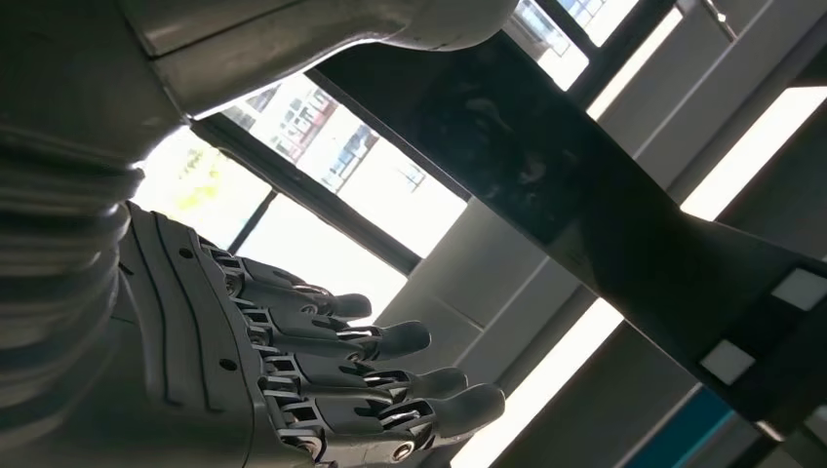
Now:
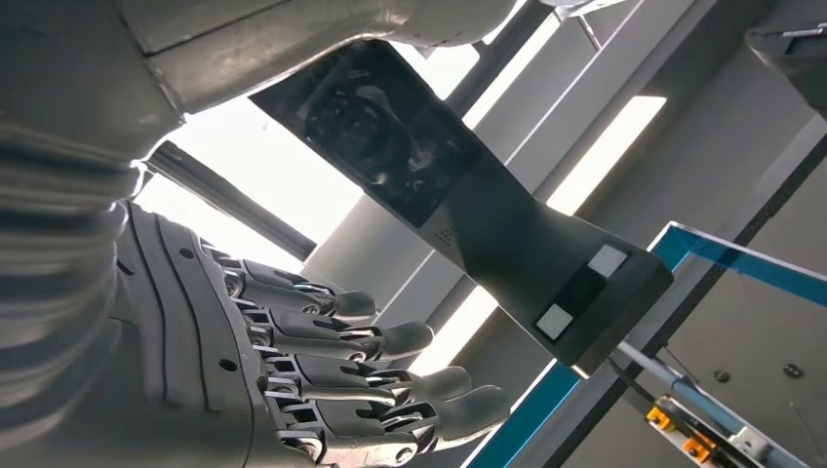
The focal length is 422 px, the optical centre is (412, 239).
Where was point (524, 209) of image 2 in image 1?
[671, 223]
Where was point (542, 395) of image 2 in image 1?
[675, 434]
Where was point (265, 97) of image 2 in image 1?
[389, 113]
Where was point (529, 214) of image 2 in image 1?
[679, 230]
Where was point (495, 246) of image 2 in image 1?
[637, 266]
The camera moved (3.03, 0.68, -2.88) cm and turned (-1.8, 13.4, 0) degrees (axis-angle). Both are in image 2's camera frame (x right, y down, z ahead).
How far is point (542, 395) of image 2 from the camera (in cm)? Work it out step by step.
Match in image 1: (675, 434)
Lens distortion: small
Without the rotation = (675, 434) rotated by (1.8, -13.4, 0) degrees = (551, 399)
Parallax in x = 551 - 542 = 9 px, too small to triangulate
Estimated depth ~ 157.1 cm
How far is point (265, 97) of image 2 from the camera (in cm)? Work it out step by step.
Match in image 1: (389, 113)
Lens distortion: small
Without the rotation = (389, 113) rotated by (1.8, -13.4, 0) degrees = (286, 93)
Parallax in x = 286 - 265 = 21 px
Pixels from centre = 286 - 412 = -126 px
Depth = (focal length * move right - pixels from centre * move ahead) / parallax = (422 * 3.03 - (-126) * (-2.88)) / 21 = (1278.66 - 362.88) / 21 = 915.78 / 21 = 43.6 cm
